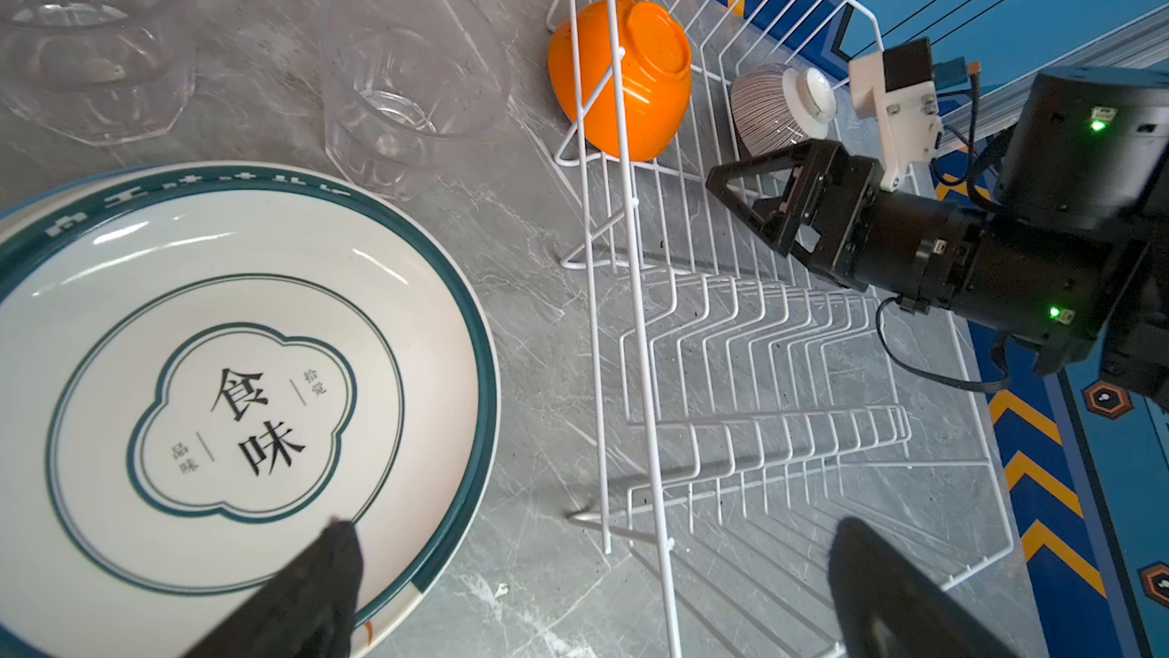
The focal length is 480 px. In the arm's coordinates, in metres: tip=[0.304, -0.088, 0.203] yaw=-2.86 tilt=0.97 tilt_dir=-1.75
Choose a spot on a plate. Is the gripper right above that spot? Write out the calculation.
Plate: pixel (211, 367)
Where the gripper would land: (402, 505)
Error right in the image ~ -0.080 m
Error up in the image ~ 0.051 m
Image right, in the arm's axes = (cos(yaw), sin(yaw)) = (cos(-2.86), sin(-2.86)) = (-0.961, -0.278)
Image up, in the arm's axes = (-sin(yaw), cos(yaw)) = (0.278, -0.961)
Move = error right * image right + error up * image up = -0.080 * (-0.961, -0.278) + 0.051 * (0.278, -0.961) = (0.091, -0.027) m
Goal = tip + move = (0.304, -0.088) + (0.091, -0.027) = (0.395, -0.115) m
Length of the move = sqrt(0.091**2 + (-0.027)**2) = 0.095 m
Lined up (within 0.02 m)? 0.095 >= 0.02, so no
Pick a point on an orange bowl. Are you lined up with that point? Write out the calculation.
Orange bowl: pixel (657, 77)
Where the gripper would land: (402, 505)
Error right in the image ~ 0.127 m
Error up in the image ~ 0.254 m
Image right, in the arm's axes = (cos(yaw), sin(yaw)) = (cos(-2.86), sin(-2.86)) = (-0.961, -0.278)
Image up, in the arm's axes = (-sin(yaw), cos(yaw)) = (0.278, -0.961)
Move = error right * image right + error up * image up = 0.127 * (-0.961, -0.278) + 0.254 * (0.278, -0.961) = (-0.051, -0.279) m
Goal = tip + move = (0.304, -0.088) + (-0.051, -0.279) = (0.253, -0.367) m
Length of the move = sqrt((-0.051)**2 + (-0.279)**2) = 0.284 m
Lined up (within 0.02 m)? 0.284 >= 0.02, so no
